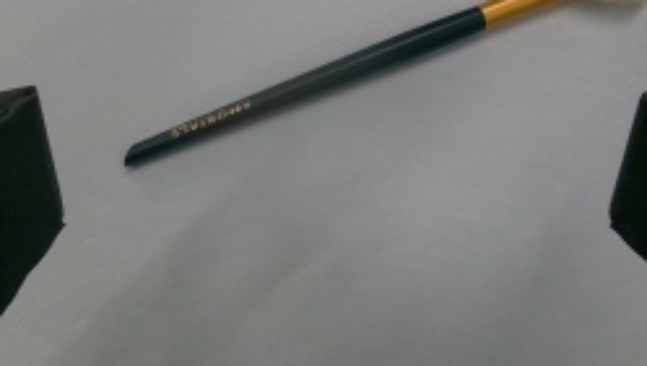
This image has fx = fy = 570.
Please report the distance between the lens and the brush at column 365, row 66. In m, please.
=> 0.161 meters
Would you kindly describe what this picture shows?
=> A brush with a dark, slant-ended handle and a gold-coloured collar lies on a plain grey surface, with dark gripper fingers at the left and right edges.
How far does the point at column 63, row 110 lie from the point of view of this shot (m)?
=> 0.157 meters
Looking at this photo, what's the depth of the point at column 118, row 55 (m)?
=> 0.160 meters
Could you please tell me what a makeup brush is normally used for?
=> A makeup brush is normally used to apply or blend cosmetics on the face.
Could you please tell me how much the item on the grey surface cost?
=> I'm sorry, but the photo doesn't show its price, so I can't tell.
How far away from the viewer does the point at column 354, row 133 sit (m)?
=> 0.160 meters
